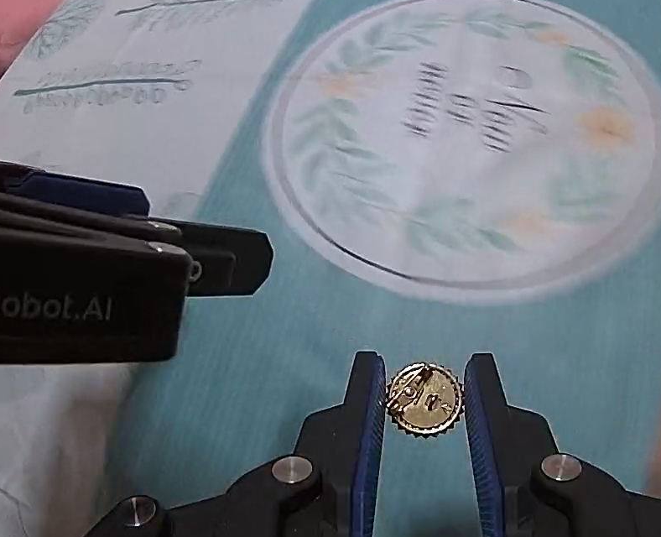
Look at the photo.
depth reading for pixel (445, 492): 16.3 cm
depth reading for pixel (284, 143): 24.7 cm
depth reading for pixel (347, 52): 26.9 cm
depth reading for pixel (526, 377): 17.3 cm
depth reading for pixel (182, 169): 25.6 cm
